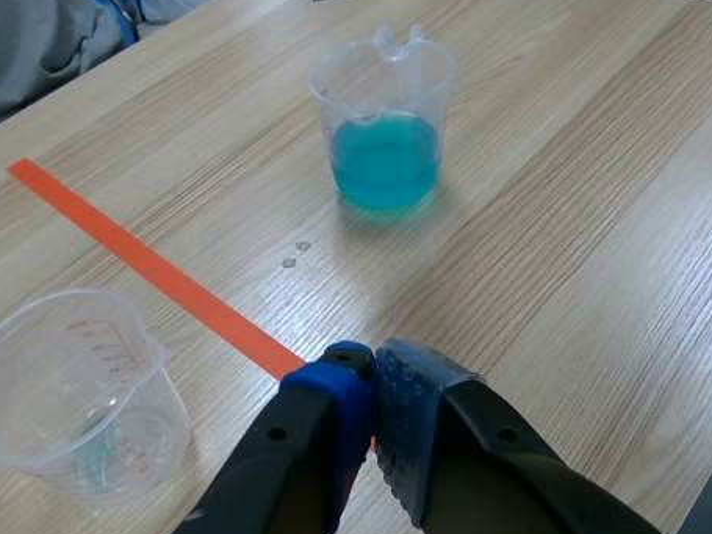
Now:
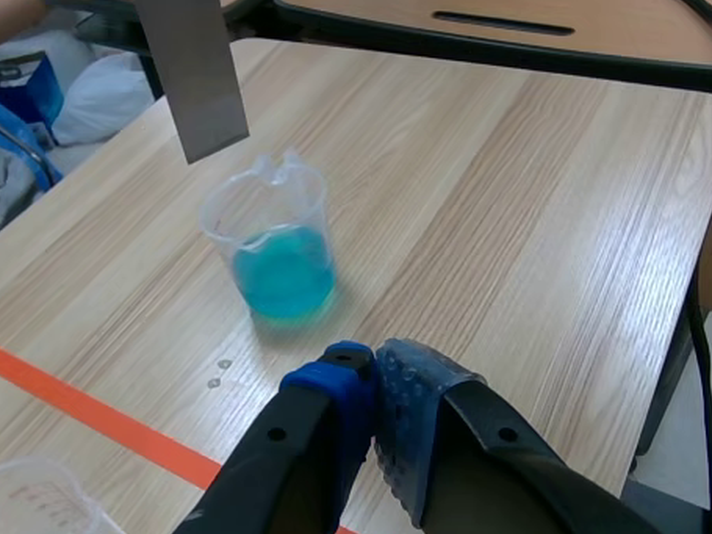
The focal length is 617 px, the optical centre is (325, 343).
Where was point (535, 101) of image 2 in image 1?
[694, 27]
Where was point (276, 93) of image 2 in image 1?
out of view
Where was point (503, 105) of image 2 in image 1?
[653, 28]
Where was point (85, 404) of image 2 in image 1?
[150, 261]
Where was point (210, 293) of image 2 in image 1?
[298, 171]
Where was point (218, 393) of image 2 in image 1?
[291, 274]
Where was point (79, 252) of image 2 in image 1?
[164, 107]
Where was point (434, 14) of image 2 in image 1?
out of view
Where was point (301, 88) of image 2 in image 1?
out of view
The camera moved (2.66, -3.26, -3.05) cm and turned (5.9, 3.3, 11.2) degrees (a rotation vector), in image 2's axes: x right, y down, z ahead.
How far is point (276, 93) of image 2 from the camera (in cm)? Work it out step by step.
Same point in image 1: out of view, so can't triangulate
Depth ≈ 70.1 cm
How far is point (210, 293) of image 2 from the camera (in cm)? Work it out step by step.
Same point in image 1: (298, 171)
Lens distortion: small
With the camera's turn undone = (298, 171) rotated by (-5.9, -3.3, -11.2) degrees = (237, 248)
Parallax in y = 248 - 293 = -45 px
Pixels from centre = 248 - 343 = -95 px
Depth = (focal length · move down - pixels from centre · move ahead) / parallax = (617 · (-3.26) - (-95) · (-3.05)) / (-45) = (-2011.42 - 289.75) / (-45) = -2301.17 / (-45) = 51.1 cm
